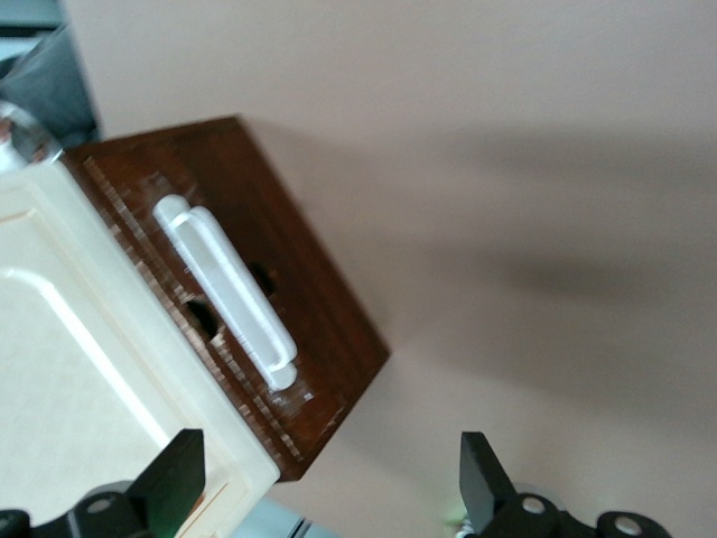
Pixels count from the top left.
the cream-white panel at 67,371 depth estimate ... 312 mm
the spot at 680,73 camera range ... 308 mm
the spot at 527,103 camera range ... 362 mm
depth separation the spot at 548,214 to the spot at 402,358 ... 172 mm
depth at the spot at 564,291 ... 425 mm
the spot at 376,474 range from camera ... 720 mm
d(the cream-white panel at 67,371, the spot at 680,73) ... 488 mm
